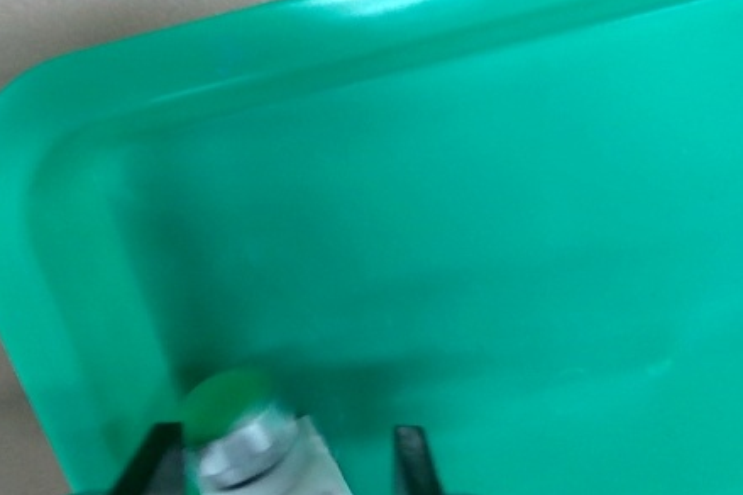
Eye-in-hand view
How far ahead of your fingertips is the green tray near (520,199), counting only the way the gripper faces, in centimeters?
2.0 centimeters.
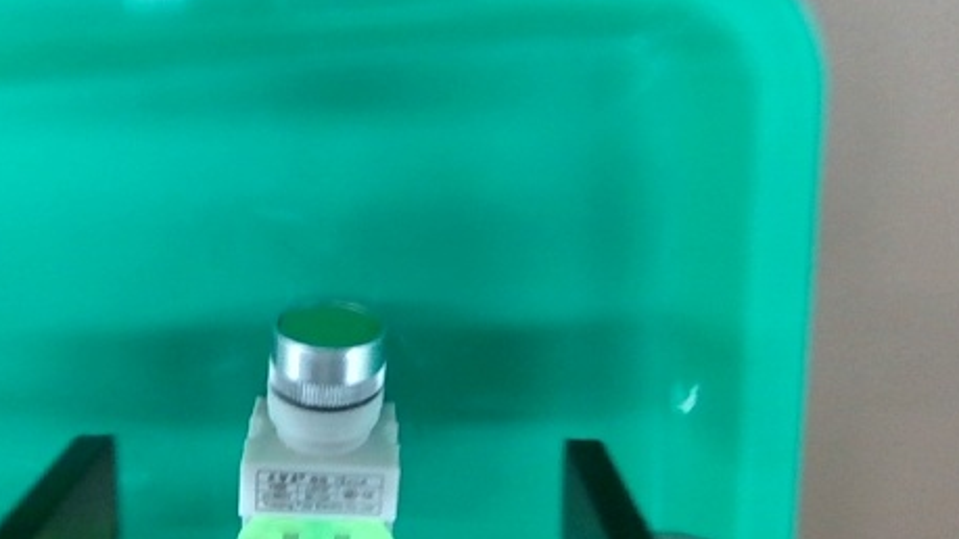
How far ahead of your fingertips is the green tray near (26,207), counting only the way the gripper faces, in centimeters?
3.3 centimeters.
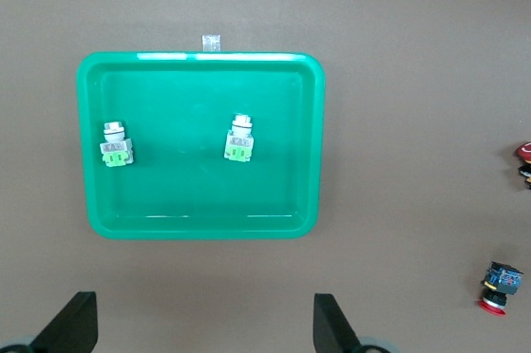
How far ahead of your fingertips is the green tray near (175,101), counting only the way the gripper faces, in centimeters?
37.1 centimeters.
